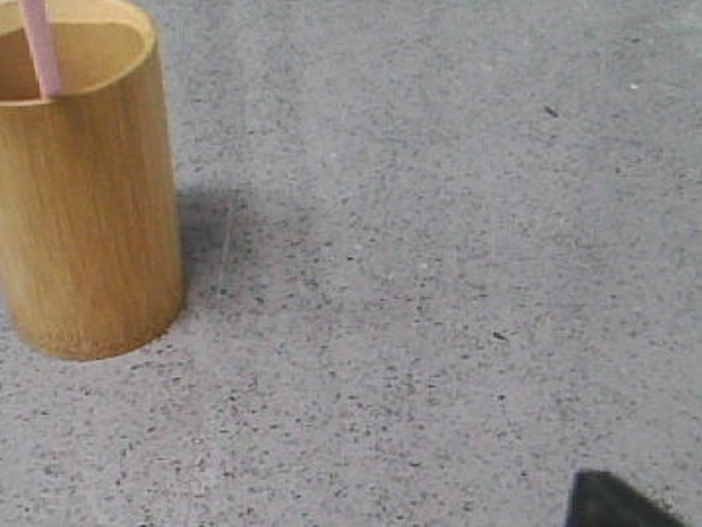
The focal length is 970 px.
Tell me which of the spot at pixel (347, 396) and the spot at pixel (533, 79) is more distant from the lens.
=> the spot at pixel (533, 79)
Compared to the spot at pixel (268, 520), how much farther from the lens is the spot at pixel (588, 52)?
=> 9.6 inches
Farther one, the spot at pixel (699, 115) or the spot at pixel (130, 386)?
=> the spot at pixel (699, 115)
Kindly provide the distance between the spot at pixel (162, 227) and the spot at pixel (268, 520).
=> 4.8 inches
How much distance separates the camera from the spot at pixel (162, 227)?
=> 15.1 inches
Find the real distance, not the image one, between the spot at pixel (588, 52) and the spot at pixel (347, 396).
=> 11.9 inches
